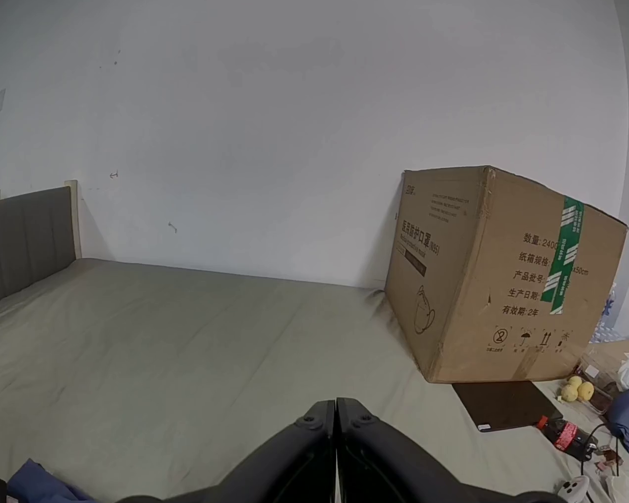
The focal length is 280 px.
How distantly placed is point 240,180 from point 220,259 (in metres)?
0.341

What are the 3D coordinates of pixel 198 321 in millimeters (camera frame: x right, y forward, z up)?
(-332, 747, -191)

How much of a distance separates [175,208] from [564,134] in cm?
182.8

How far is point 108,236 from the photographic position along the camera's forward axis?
1149 millimetres

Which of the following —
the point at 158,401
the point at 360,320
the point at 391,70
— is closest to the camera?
the point at 158,401

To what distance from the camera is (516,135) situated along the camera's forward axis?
96.7cm

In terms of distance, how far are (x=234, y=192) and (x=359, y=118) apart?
562 mm

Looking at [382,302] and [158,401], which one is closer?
[158,401]

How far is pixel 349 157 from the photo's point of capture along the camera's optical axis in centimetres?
105.0

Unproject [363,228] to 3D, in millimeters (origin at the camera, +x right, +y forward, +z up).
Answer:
(193, 1117, 95)

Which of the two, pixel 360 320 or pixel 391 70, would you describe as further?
pixel 391 70

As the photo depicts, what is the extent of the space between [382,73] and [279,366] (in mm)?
1075

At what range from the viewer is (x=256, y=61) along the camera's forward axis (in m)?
0.961

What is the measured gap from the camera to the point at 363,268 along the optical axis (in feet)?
3.795

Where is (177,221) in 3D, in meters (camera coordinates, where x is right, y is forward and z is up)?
(-0.588, 1.129, 0.138)

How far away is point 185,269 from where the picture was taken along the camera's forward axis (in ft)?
3.735

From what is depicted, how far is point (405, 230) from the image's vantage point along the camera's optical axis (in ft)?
3.166

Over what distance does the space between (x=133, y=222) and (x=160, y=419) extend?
101.7 cm

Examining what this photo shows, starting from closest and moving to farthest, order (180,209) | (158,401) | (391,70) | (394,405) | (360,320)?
(158,401) → (394,405) → (360,320) → (391,70) → (180,209)

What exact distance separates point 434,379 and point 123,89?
1622 millimetres

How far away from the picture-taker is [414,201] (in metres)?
0.911

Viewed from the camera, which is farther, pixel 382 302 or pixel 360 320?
pixel 382 302

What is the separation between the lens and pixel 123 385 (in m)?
0.451
